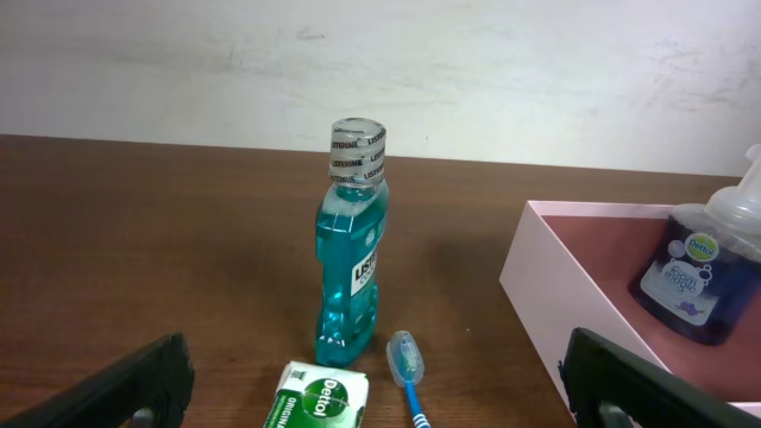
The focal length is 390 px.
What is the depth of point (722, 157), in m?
0.676
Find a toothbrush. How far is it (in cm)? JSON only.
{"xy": [402, 352], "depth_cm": 27.7}
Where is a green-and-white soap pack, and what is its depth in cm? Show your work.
Location: (321, 394)
Edges: (275, 393), (365, 409)
Span in pixels = √((365 − 275)² + (409 − 393)²) = 91 px
Real span ≈ 5.4 cm
Depth = focal length × real span / span in pixels = 390 × 5.4 / 91 = 23.1 cm
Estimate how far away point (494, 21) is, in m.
0.538
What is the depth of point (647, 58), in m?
0.580
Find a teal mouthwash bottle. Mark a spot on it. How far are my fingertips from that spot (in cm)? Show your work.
Where the fingertips would meet: at (378, 351), depth ≈ 9.5 cm
Teal mouthwash bottle: at (354, 202), depth ≈ 22.4 cm
Forward = object depth − fingertip depth = 22.4 − 9.5 = 12.9 cm
Right of the fingertips ≈ -1.5 cm
Down from the fingertips ≈ -4.1 cm
Distance = √(forward² + right² + down²) = √(12.9² + (-1.5)² + (-4.1)²) = 13.6 cm
